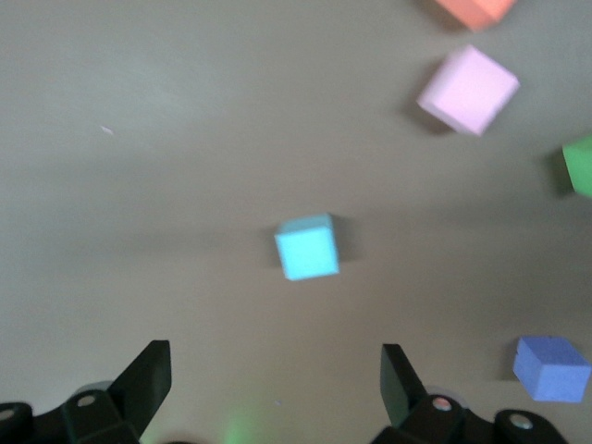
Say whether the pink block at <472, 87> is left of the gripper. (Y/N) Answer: N.
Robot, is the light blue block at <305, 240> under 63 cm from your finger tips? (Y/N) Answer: Y.
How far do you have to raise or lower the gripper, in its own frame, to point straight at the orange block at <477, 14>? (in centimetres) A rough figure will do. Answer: 25 cm up.
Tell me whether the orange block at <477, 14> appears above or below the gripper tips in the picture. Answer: Above.
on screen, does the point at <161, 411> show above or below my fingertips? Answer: Below.
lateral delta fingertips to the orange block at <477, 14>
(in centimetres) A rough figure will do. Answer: 19 cm to the right.
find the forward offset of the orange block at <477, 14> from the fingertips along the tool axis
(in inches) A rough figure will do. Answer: Around 8 in.
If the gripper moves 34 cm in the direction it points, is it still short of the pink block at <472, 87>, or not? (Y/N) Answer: N.
